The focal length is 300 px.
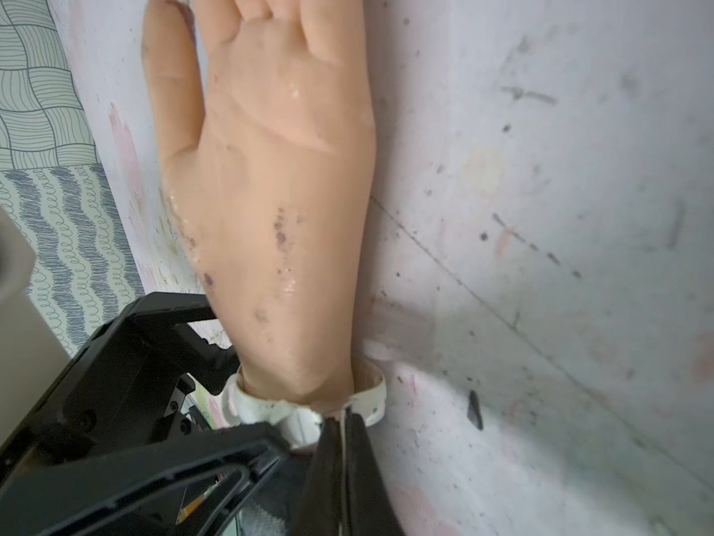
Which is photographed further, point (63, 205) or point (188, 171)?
point (63, 205)

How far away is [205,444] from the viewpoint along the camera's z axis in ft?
0.290

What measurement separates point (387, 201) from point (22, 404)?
15.6 centimetres

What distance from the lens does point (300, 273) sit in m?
0.084

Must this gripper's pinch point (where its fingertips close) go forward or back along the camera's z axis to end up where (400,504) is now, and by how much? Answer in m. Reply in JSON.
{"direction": "forward", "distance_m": 0.045}

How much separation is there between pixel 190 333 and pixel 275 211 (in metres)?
0.115

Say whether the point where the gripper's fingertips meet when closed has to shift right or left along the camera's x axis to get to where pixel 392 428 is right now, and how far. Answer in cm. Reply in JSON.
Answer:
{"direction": "right", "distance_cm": 2.0}

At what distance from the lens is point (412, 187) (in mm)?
87

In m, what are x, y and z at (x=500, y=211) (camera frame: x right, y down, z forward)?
(0.034, -0.013, 0.073)

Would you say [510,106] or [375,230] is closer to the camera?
[510,106]

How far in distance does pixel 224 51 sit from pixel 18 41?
0.691m

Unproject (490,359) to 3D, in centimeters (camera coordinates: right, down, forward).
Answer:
(3.7, 2.4, 8.7)

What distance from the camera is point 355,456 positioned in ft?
0.248

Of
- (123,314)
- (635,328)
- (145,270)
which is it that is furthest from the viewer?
(145,270)

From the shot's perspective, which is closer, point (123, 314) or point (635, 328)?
point (635, 328)

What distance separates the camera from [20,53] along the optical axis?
0.450 metres

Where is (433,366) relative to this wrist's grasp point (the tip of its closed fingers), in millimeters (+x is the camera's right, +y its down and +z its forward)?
(30, -19, 6)

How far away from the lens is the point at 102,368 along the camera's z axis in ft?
0.403

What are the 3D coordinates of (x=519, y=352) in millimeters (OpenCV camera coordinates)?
(42, 20, 81)

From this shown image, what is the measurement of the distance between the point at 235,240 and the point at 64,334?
691 millimetres

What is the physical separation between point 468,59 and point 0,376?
0.582 ft

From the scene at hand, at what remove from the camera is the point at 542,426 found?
82 mm

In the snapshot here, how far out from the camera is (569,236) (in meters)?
0.066

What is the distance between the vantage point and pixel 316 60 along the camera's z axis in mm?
68

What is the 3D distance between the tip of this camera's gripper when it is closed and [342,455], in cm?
1.1

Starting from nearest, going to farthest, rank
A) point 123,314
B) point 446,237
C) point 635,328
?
point 635,328 → point 446,237 → point 123,314

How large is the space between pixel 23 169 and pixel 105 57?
1.166 feet
